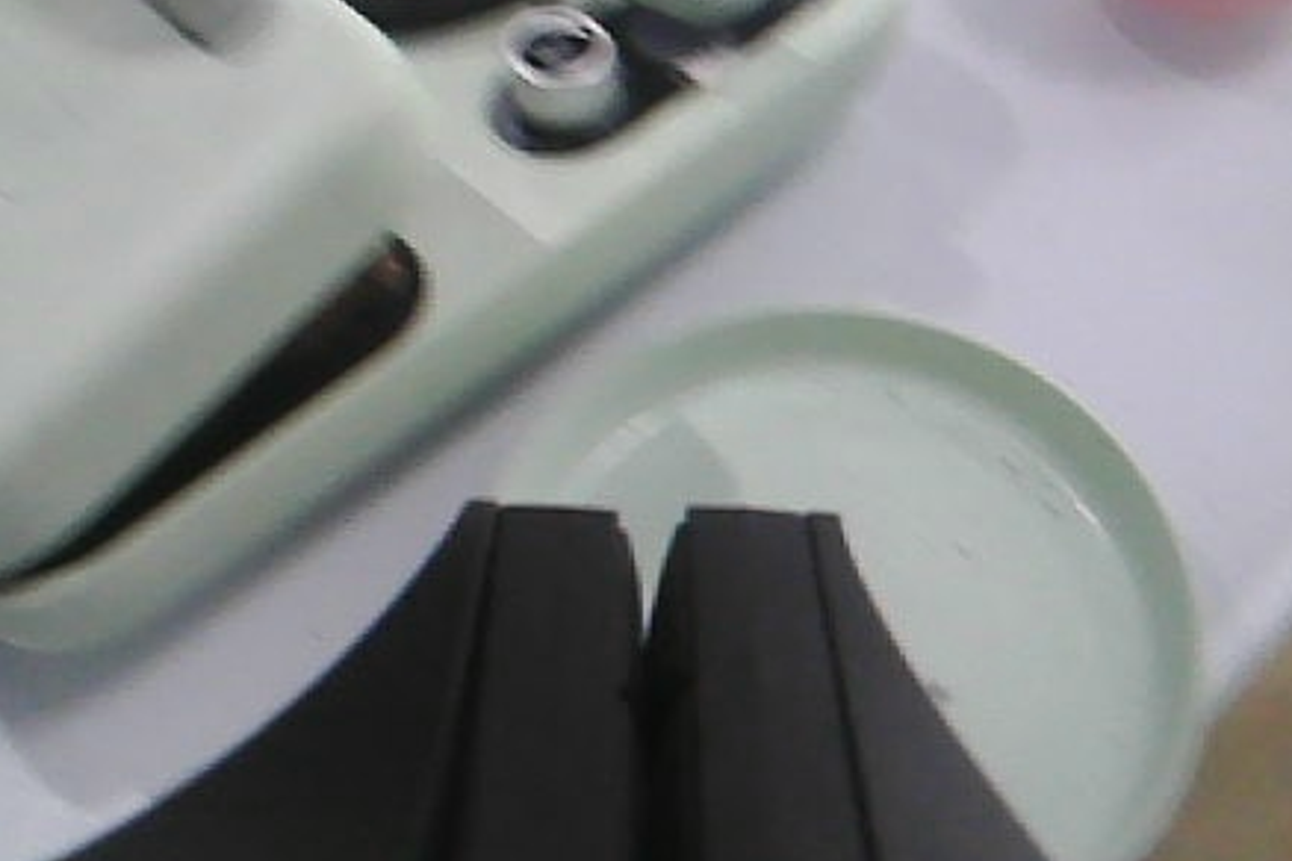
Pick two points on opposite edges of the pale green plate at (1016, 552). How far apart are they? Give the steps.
True size ≈ 17.8 cm
Edge pixels: (646, 352), (1199, 729)
Apparent size = sqrt((1199 - 646)^2 + (729 - 352)^2) = 669 px
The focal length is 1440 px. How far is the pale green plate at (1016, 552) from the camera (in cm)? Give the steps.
Depth = focal length * true size / apparent size = 1440 * 17.8 / 669 = 38.3 cm
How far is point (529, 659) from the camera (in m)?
0.093
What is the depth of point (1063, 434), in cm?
40.1
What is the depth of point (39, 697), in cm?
39.9
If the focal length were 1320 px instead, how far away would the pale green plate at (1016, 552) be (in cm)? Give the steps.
Depth = focal length * true size / apparent size = 1320 * 17.8 / 669 = 35.1 cm
